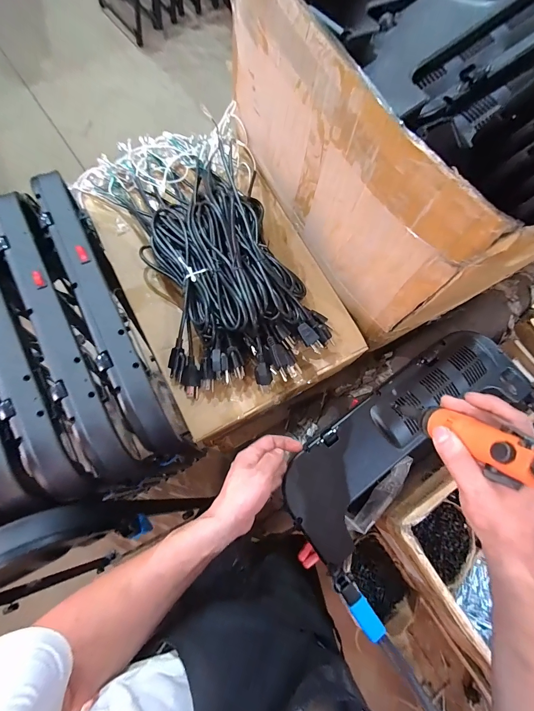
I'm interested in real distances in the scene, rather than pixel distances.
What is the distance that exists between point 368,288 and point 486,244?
7.71 inches

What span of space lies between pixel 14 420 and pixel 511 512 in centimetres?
54.6

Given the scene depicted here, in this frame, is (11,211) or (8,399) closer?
(8,399)

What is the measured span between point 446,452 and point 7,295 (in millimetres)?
578

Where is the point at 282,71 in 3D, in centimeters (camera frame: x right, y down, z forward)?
(2.2, -39.8, 44.4)

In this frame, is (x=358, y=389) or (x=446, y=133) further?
(x=358, y=389)

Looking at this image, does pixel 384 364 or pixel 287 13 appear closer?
pixel 287 13

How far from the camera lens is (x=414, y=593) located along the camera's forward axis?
66.6 centimetres

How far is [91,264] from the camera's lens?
0.445 meters

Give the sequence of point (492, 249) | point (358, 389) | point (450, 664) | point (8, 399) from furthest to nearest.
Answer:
point (450, 664), point (358, 389), point (8, 399), point (492, 249)

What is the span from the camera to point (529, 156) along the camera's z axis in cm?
26.9

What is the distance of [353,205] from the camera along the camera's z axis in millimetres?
438

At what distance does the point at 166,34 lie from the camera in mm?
2040

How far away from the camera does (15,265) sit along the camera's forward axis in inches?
17.56

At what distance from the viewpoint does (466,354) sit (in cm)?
57.7

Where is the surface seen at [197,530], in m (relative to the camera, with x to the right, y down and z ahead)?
(-0.087, 0.218, 0.395)

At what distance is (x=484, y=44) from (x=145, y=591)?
76.4cm

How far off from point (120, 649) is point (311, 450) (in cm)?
34.0

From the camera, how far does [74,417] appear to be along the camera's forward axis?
38.9 cm

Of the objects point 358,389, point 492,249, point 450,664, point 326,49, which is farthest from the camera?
point 450,664

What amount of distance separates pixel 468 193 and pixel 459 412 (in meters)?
0.232

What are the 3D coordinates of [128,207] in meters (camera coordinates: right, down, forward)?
(-0.270, -0.288, 0.618)

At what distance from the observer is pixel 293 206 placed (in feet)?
1.922
